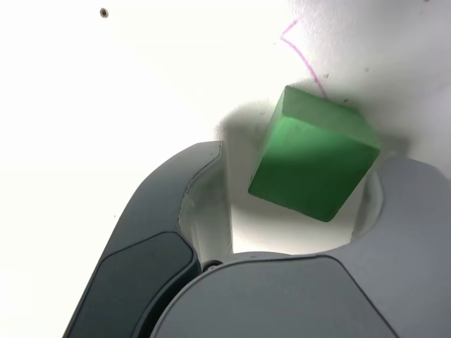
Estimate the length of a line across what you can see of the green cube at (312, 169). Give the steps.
Actual span ~ 5.2 cm
Edge pixels: (297, 210), (337, 104)
Span in the image = sqrt((337 - 297)**2 + (210 - 104)**2) = 113 px
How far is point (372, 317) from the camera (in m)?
0.049
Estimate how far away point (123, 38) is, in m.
0.139
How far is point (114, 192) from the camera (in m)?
0.199
